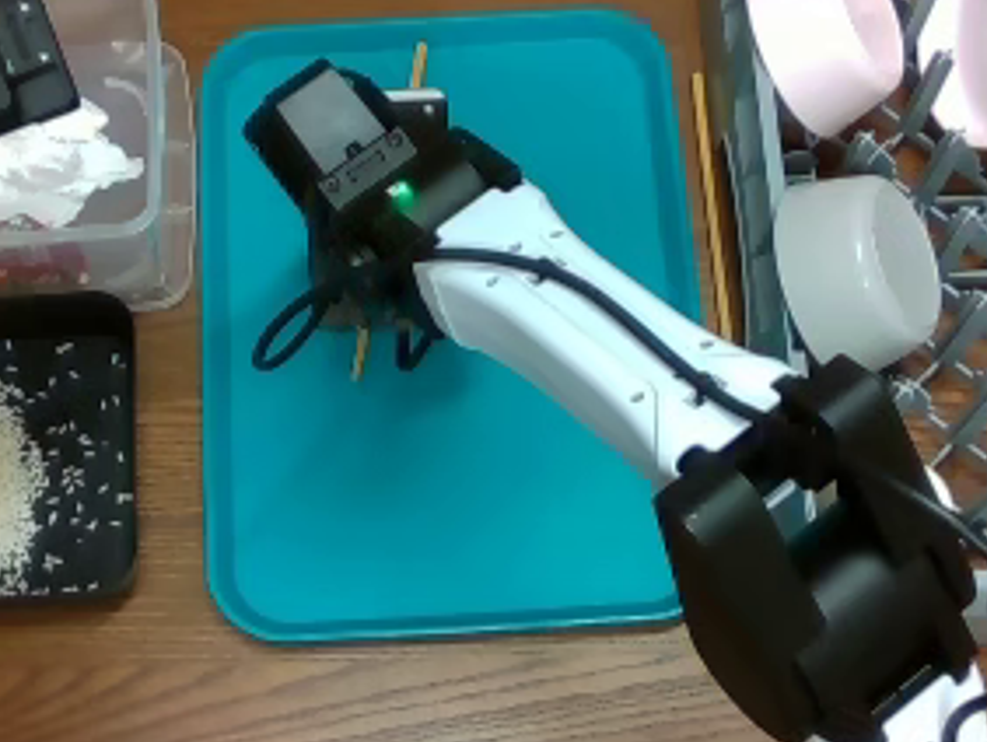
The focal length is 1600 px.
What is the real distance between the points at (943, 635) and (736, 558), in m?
0.101
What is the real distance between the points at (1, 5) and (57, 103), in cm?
4.5
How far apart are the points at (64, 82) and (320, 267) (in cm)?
26.3
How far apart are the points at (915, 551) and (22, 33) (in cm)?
39.5
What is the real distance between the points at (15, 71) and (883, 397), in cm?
35.5
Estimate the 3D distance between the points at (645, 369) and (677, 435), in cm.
3.5
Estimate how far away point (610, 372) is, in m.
0.603
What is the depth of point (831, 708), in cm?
57.9
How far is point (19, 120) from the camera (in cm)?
62.8
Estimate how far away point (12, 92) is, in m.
0.611
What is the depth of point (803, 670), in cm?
57.4
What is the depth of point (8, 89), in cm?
61.1
